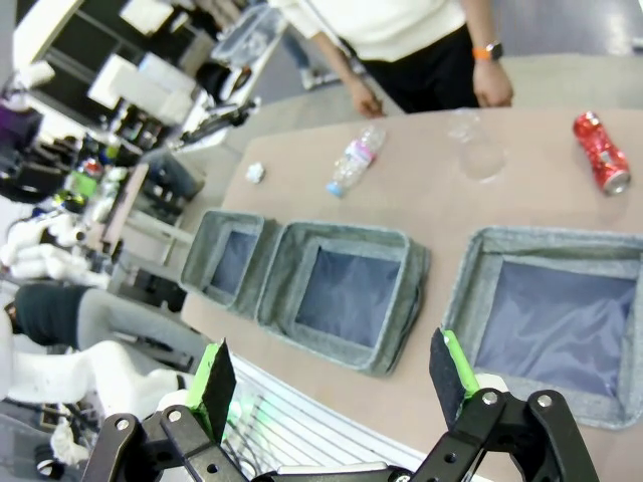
the surface at (314, 234) distance to camera: 741mm
camera proximity the surface at (189, 363) vs the surface at (366, 300): The surface at (366, 300)
Euclidean distance the surface at (625, 208) to the surface at (189, 363): 2534mm
nearer to lens (the surface at (625, 208) / the surface at (48, 274)): The surface at (625, 208)
